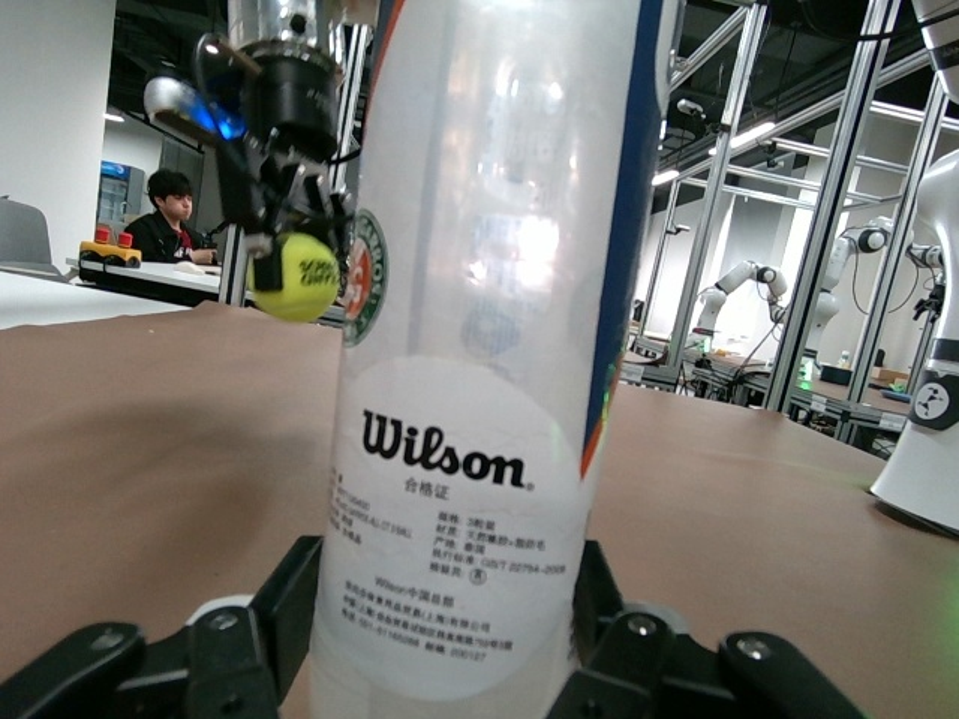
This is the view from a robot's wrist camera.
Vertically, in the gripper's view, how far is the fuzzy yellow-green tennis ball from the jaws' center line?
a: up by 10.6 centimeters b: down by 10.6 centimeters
a
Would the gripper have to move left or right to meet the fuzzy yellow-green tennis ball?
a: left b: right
a
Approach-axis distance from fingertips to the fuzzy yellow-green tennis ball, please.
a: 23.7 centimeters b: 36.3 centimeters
a
